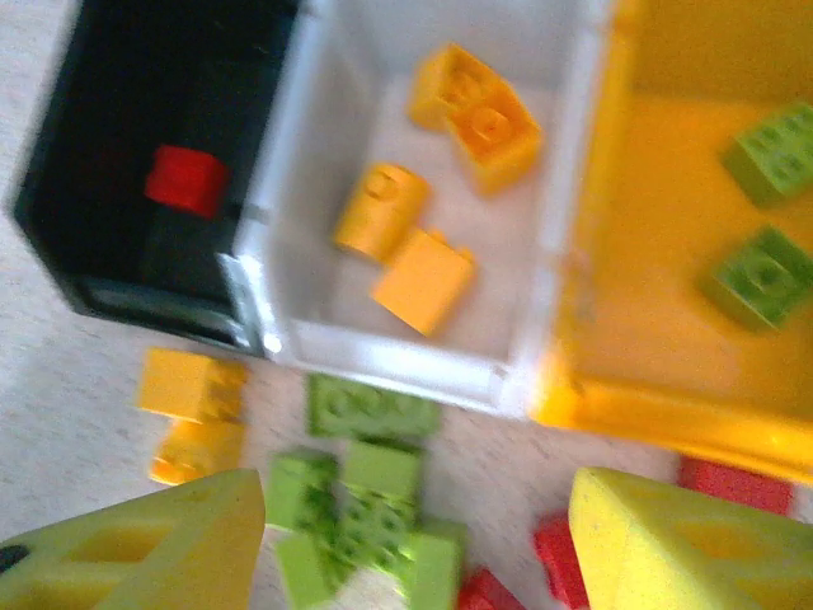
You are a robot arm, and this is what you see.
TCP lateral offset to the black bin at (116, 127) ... 6 inches left
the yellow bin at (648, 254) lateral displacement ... 4 inches right
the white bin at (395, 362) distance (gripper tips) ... 5 inches
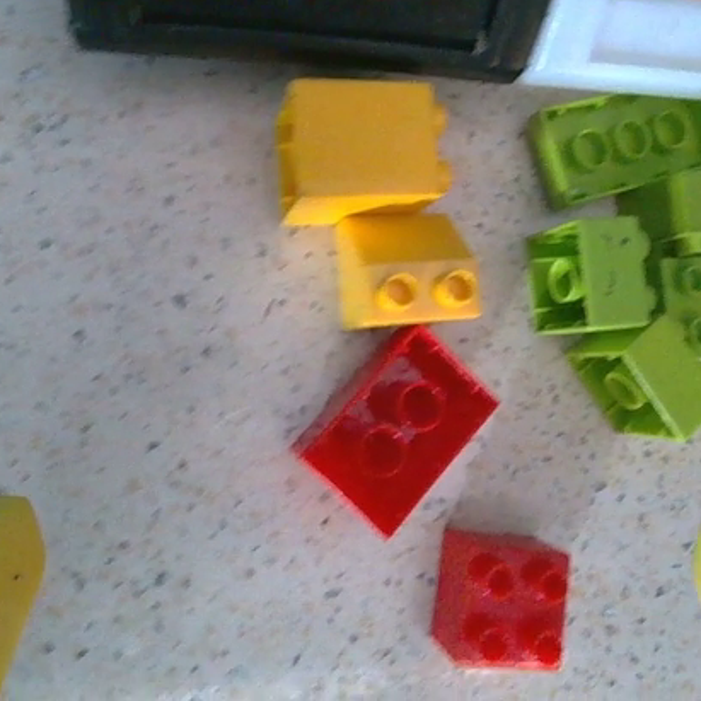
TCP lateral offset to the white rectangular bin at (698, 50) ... 4 inches right
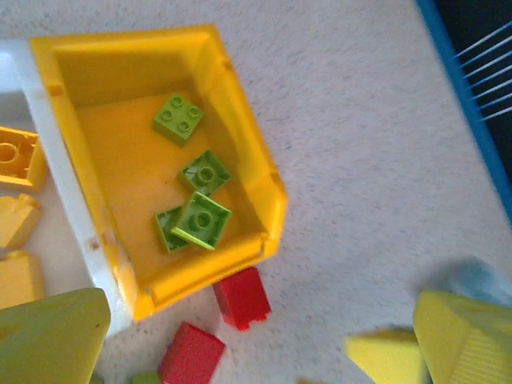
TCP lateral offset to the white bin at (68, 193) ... 4 inches left
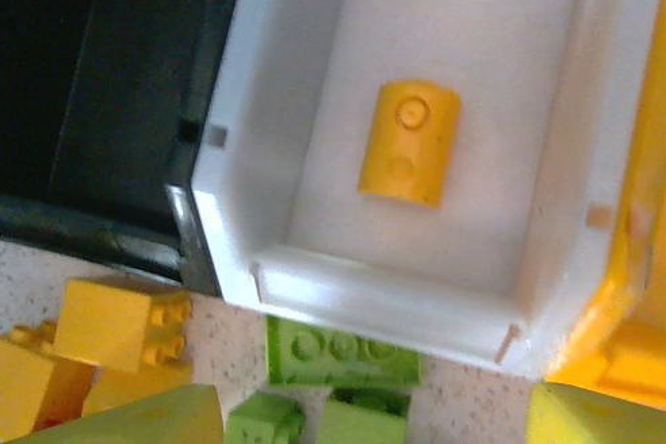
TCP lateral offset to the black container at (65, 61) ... 6 inches left
